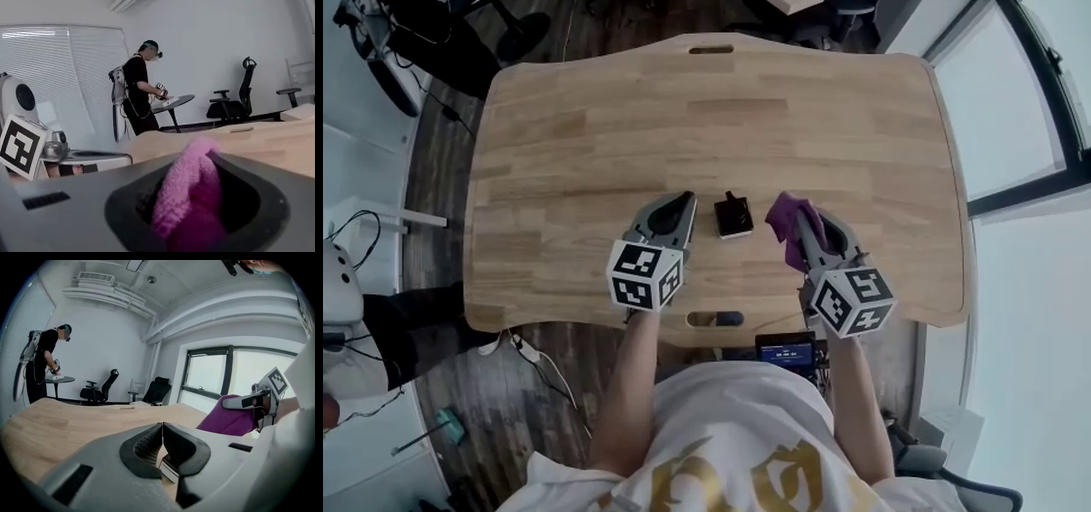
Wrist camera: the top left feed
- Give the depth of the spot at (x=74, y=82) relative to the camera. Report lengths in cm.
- It's roughly 212.2 cm from the lens.
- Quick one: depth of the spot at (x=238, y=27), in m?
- Approximately 1.456 m.
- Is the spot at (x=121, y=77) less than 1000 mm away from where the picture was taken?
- No.
